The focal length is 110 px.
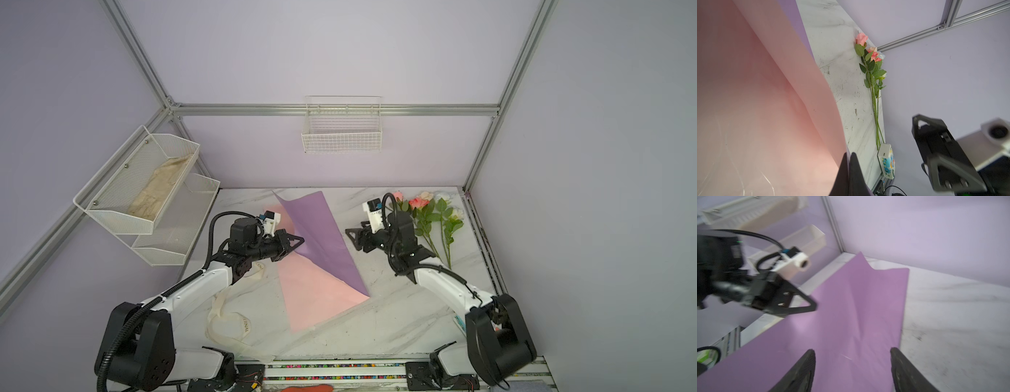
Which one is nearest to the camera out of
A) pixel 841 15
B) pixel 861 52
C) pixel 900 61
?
pixel 841 15

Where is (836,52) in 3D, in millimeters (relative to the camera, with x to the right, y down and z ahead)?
(-48, -136, 365)

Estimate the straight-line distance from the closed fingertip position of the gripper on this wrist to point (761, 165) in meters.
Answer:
0.170

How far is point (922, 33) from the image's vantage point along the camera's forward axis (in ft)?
2.145

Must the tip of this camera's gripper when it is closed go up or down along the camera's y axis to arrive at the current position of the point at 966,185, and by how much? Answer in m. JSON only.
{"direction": "down", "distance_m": 0.073}

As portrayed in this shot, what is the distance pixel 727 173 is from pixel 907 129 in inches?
30.71

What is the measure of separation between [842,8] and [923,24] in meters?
0.462

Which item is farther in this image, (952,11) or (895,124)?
(895,124)

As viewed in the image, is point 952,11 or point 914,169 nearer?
point 952,11

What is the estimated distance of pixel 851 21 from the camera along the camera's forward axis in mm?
481

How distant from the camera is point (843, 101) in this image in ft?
1.223

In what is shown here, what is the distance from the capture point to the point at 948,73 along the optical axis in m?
0.608

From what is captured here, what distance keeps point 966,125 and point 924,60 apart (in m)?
0.389

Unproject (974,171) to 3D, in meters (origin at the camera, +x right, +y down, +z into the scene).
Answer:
(0.187, 0.106, 0.166)

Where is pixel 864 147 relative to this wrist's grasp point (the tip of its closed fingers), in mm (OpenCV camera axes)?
(58, 150, 369)

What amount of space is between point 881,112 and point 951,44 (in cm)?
51.9

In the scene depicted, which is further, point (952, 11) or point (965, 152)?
point (952, 11)

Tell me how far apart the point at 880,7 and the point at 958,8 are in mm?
340

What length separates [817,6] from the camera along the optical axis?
0.314m

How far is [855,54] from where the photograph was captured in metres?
0.480

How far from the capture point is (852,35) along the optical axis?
0.479 m

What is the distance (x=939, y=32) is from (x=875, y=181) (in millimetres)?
824

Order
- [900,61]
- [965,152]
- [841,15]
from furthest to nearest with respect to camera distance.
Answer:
[900,61] > [841,15] > [965,152]

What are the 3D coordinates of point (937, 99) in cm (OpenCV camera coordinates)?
(49.8, 1.5, 63.3)

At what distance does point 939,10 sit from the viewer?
1.669 ft

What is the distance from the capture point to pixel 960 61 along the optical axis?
58.1cm

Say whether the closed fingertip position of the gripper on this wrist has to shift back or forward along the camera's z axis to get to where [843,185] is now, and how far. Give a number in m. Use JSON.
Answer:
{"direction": "back", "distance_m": 0.032}
